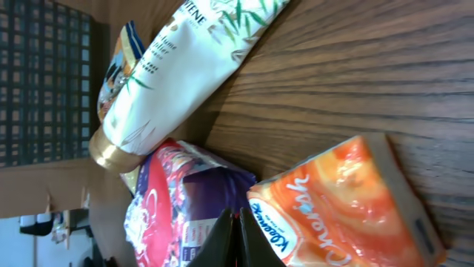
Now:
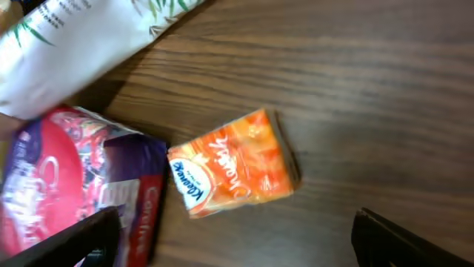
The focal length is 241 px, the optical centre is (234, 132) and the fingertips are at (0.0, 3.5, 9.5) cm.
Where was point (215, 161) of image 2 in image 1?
[295, 208]
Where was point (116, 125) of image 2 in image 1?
[203, 158]
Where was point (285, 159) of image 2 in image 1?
[405, 215]
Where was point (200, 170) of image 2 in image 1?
[279, 216]
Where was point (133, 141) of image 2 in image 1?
[216, 175]
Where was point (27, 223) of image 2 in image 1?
[137, 250]
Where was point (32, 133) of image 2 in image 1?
[145, 166]
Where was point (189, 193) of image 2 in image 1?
[273, 241]
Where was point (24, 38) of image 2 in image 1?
[131, 88]
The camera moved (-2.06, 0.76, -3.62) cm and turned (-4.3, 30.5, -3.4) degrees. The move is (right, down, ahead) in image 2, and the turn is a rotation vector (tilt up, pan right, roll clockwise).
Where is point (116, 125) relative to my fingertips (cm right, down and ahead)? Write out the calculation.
In image 1: (203, 158)
Lens distortion: small
Corrected for the turn = (203, 158) rotated by (4.3, -30.5, 3.4) degrees = (46, 137)
Shift in x = 46 - 116 = -70 px
Pixels from centre = 46 - 234 = -188 px
Depth = (focal length * move right - pixels from centre * move ahead) / shift = (241 * (-2.06) - (-188) * (-3.62)) / (-70) = (-496.46 - 680.56) / (-70) = -1177.02 / (-70) = 16.8 cm
Right of the camera = (x - centre x) * depth / focal length = (116 - 234) * 16.8 / 241 = -8.2 cm
Down from the camera = (y - centre y) * depth / focal length = (125 - 132) * 16.8 / 241 = -0.5 cm
Offset = (right, down, depth) - fingertips = (-8.2, -0.5, 16.8) - (0.0, 3.5, 9.5) = (-8.2, -4.0, 7.3) cm
Between the fingers? no
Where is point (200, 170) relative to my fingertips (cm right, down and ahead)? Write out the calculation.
In image 1: (279, 216)
Lens distortion: small
Corrected for the turn = (279, 216) rotated by (4.3, -30.5, 3.4) degrees = (142, 198)
Shift in x = 142 - 200 = -58 px
Pixels from centre = 142 - 234 = -92 px
Depth = (focal length * move right - pixels from centre * move ahead) / shift = (241 * (-2.06) - (-92) * (-3.62)) / (-58) = (-496.46 - 333.04) / (-58) = -829.5 / (-58) = 14.3 cm
Right of the camera = (x - centre x) * depth / focal length = (200 - 234) * 14.3 / 241 = -2.0 cm
Down from the camera = (y - centre y) * depth / focal length = (170 - 132) * 14.3 / 241 = 2.3 cm
Offset = (right, down, depth) - fingertips = (-2.0, 2.3, 14.3) - (0.0, 3.5, 9.5) = (-2.0, -1.2, 4.8) cm
Between the fingers? no
